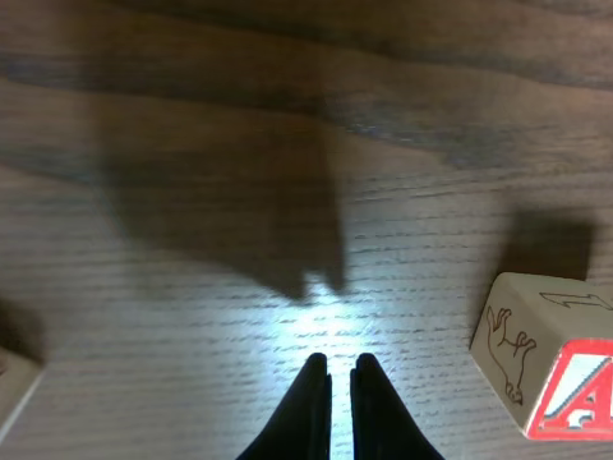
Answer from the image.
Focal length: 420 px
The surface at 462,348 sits 119 mm from the camera.
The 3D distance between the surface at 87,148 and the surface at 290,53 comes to 47 mm.
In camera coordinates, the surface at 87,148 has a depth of 91 mm.
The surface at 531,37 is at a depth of 88 mm.
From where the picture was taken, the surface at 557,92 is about 93 mm away.
